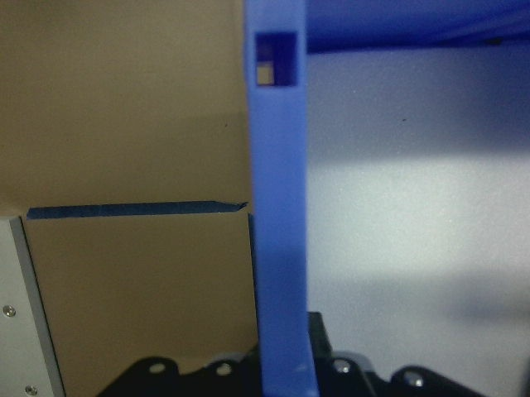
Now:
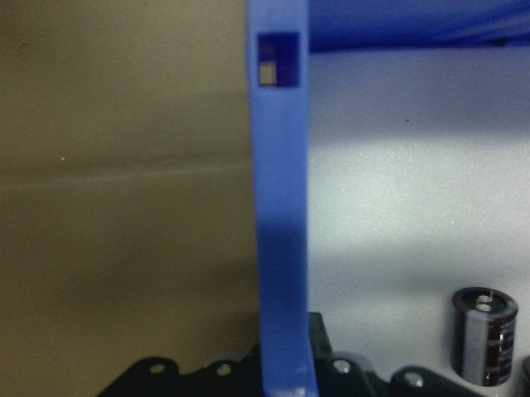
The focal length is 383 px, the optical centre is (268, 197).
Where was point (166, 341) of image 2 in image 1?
[110, 52]
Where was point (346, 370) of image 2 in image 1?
on the gripper
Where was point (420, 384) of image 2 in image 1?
on the gripper
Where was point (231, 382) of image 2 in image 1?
on the gripper
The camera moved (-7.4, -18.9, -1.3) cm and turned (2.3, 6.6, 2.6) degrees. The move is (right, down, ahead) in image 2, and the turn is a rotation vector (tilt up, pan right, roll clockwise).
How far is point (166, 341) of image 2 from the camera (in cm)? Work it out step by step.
In image 1: (110, 52)
Lens distortion: small
Without the rotation = (110, 52) rotated by (-2.3, -6.6, -2.6) degrees = (52, 70)
Shift in y = 70 - 341 = -271 px
Pixels from centre = 70 - 197 = -127 px
Depth = (focal length * move down - pixels from centre * move ahead) / shift = (383 * (-18.9) - (-127) * (-1.3)) / (-271) = (-7238.7 - 165.1) / (-271) = -7403.8 / (-271) = 27.3 cm
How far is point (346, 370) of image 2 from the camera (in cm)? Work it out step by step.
In image 1: it moves with the camera, so can't triangulate
Depth: about 11.1 cm
